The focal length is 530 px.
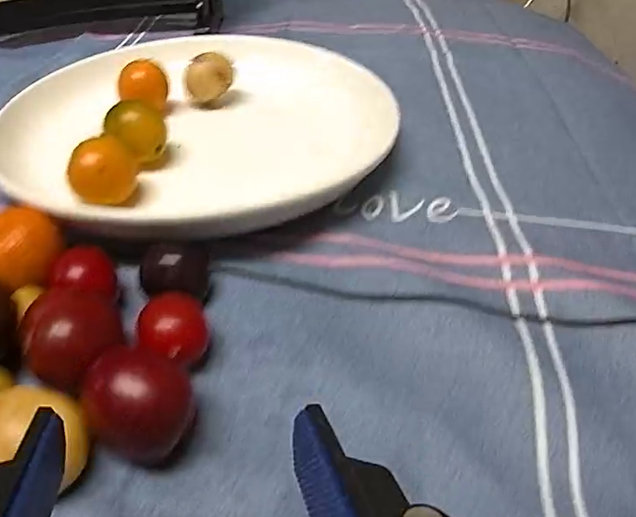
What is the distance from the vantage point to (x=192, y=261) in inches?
8.41

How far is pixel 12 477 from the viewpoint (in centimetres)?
7.7

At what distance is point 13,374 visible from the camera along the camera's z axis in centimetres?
18.1

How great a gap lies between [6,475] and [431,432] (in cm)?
14.3

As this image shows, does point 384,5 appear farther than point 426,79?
Yes

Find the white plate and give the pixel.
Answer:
(329, 169)

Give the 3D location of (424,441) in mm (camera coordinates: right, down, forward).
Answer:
(40, 62, 178)

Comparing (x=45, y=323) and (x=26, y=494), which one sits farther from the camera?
(x=45, y=323)

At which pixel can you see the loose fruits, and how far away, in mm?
(52, 347), 166 mm

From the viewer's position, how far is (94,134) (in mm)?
332

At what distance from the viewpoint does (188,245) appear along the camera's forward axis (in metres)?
0.218

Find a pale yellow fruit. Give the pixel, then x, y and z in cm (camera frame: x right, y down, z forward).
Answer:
(5, 424), at (-9.5, 5.2, 13.9)

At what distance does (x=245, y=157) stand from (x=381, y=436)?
189mm

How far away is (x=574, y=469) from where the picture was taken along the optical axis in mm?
169

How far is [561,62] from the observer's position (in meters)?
0.448

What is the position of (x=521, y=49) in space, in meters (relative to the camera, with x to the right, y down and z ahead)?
(0.205, -0.196, 0.461)

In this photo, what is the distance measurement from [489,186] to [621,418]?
15.2cm

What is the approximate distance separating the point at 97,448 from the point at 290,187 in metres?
0.170

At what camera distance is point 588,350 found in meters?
0.206

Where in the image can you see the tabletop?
(494, 412)
